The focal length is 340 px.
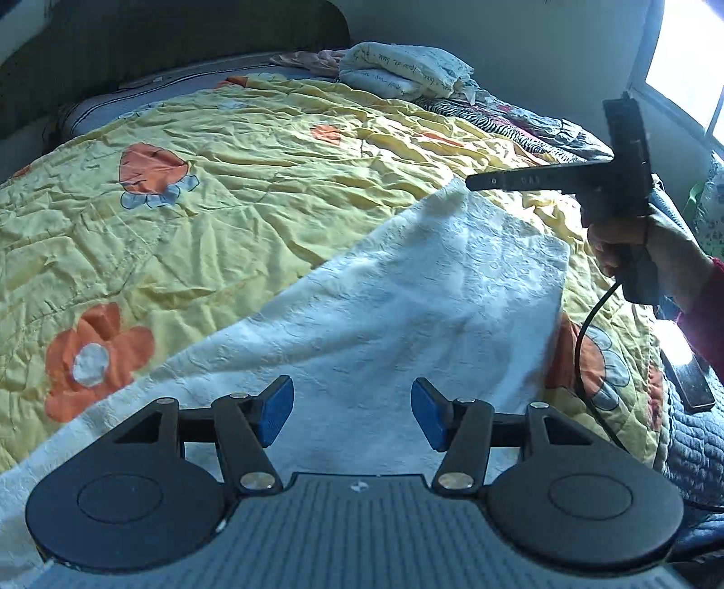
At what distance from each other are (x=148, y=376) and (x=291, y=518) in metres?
0.162

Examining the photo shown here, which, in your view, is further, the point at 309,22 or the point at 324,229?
the point at 309,22

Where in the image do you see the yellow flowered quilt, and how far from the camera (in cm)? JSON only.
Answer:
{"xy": [217, 200], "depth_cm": 31.5}

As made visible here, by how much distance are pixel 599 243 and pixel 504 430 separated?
23.6 centimetres

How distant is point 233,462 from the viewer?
0.064 m

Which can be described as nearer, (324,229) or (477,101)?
(324,229)

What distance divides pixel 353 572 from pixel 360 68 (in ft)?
3.657

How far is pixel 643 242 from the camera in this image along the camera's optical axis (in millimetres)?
189

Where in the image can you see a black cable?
[578,363]

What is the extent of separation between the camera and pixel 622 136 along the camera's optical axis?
0.522 ft

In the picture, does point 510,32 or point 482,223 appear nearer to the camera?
point 482,223

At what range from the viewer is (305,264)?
271mm

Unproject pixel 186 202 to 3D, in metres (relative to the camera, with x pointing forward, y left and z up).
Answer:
(0.304, 0.175, 0.103)

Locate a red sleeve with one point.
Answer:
(707,326)

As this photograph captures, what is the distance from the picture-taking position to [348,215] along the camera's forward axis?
31.7cm

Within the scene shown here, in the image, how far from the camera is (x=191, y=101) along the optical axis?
55.4 cm

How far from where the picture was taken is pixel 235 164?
374 millimetres

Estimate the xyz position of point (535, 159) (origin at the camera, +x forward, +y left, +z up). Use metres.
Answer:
(0.638, -0.401, 0.323)

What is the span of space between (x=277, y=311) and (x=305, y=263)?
0.067m

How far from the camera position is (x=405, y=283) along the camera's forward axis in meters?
0.258
